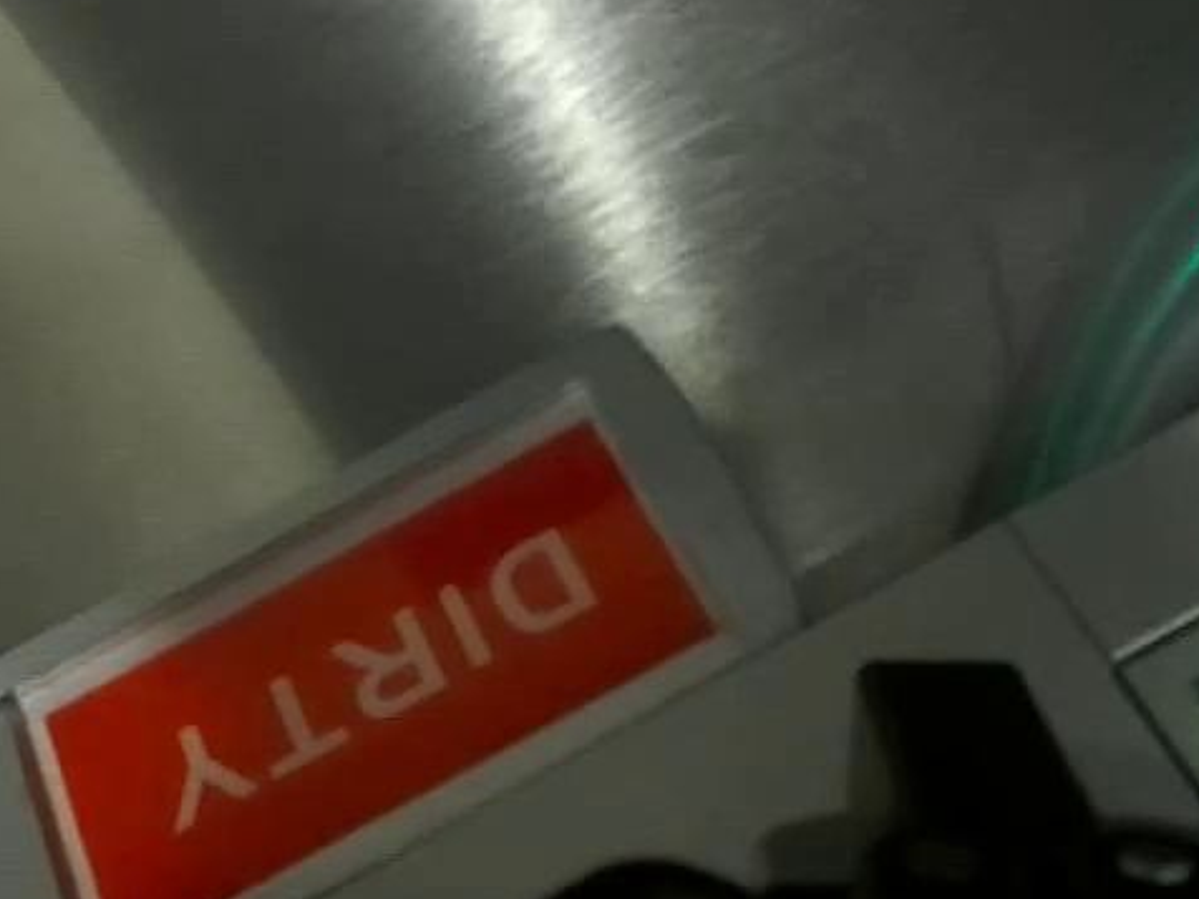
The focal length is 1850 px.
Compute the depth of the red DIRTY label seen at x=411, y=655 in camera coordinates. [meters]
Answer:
~0.210 m
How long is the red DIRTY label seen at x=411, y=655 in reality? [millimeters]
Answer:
~76 mm
